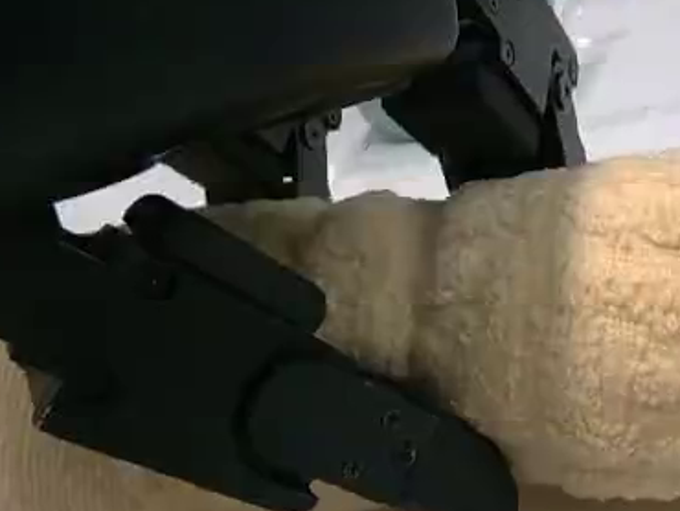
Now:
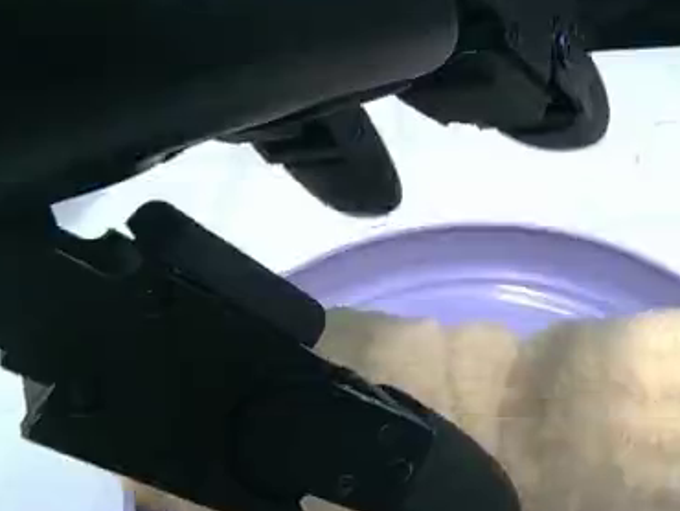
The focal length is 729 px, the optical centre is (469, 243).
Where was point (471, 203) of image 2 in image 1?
out of view
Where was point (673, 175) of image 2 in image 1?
out of view
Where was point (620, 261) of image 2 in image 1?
out of view
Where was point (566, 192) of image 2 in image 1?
out of view
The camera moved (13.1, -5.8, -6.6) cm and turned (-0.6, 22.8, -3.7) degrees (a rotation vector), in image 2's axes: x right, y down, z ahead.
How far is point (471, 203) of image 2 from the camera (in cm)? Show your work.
Match in image 1: out of view, so can't triangulate
Depth by eye ≈ 36.3 cm
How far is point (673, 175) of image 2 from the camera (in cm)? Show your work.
Match in image 1: out of view, so can't triangulate
Depth by eye ≈ 37.3 cm
